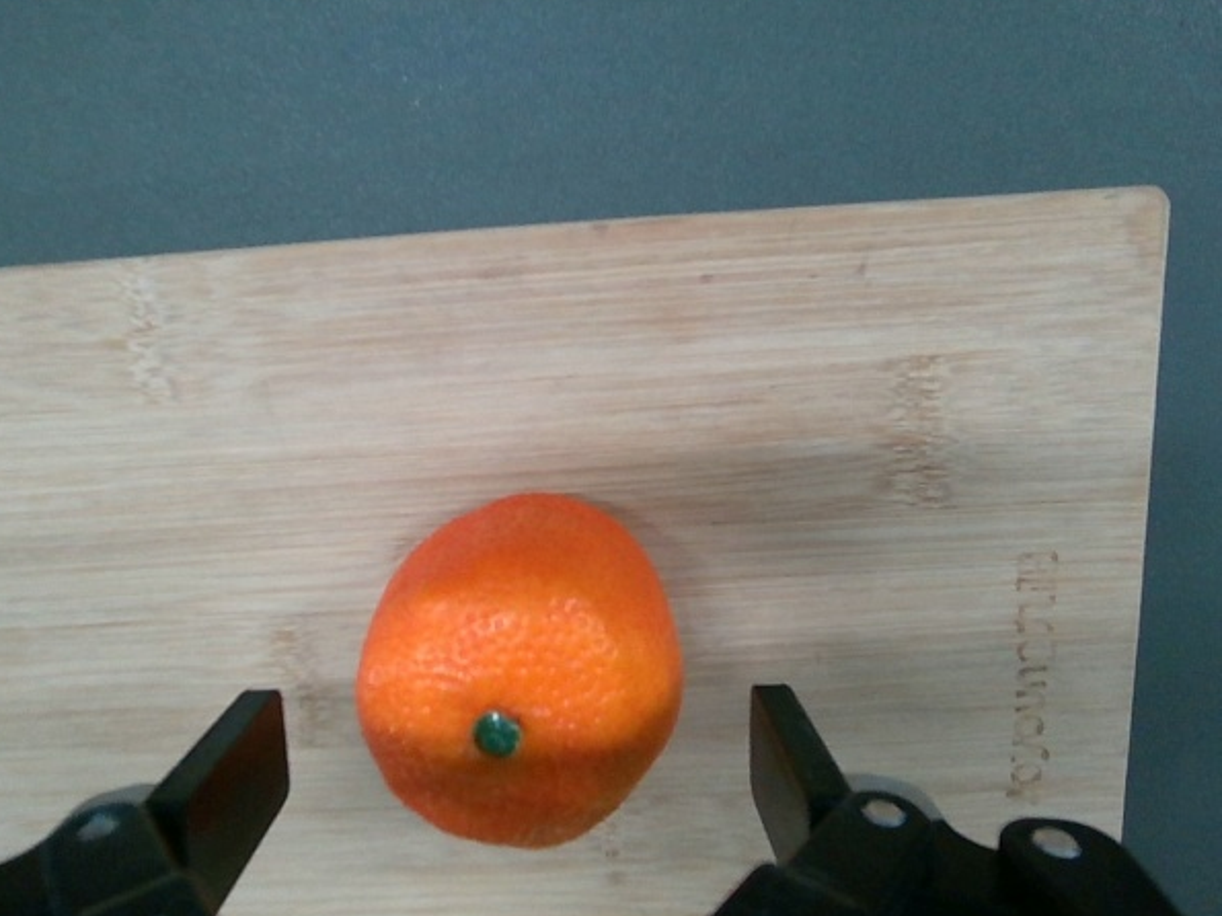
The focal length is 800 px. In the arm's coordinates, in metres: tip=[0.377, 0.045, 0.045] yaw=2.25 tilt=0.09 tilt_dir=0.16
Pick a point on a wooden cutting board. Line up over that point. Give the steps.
Wooden cutting board: at (863, 424)
Where the gripper would land: (520, 738)
Error right in the picture ≈ 0.080 m
Error up in the picture ≈ 0.059 m
Picture right, in the arm's axes = (cos(yaw), sin(yaw)) = (cos(2.25), sin(2.25)) = (-0.628, 0.778)
Picture up, in the arm's axes = (-sin(yaw), cos(yaw)) = (-0.778, -0.628)
Move = error right · picture right + error up · picture up = 0.080 · (-0.628, 0.778) + 0.059 · (-0.778, -0.628) = (-0.096, 0.025) m
New position = tip + move = (0.377, 0.045) + (-0.096, 0.025) = (0.281, 0.070) m
Distance to move = √((-0.096)² + 0.025²) = 0.099 m
Lined up before the move (within 0.02 m)? 0.099 ≥ 0.02, so no
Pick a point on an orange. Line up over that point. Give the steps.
Orange: at (520, 680)
Where the gripper would land: (520, 738)
Error right in the picture ≈ 0.003 m
Error up in the picture ≈ 0.021 m
Picture right, in the arm's axes = (cos(yaw), sin(yaw)) = (cos(2.25), sin(2.25)) = (-0.628, 0.778)
Picture up, in the arm's axes = (-sin(yaw), cos(yaw)) = (-0.778, -0.628)
Move = error right · picture right + error up · picture up = 0.003 · (-0.628, 0.778) + 0.021 · (-0.778, -0.628) = (-0.018, -0.011) m
New position = tip + move = (0.377, 0.045) + (-0.018, -0.011) = (0.359, 0.034) m
Distance to move = √((-0.018)² + (-0.011)²) = 0.021 m
Lined up before the move (within 0.02 m)? 0.021 ≥ 0.02, so no
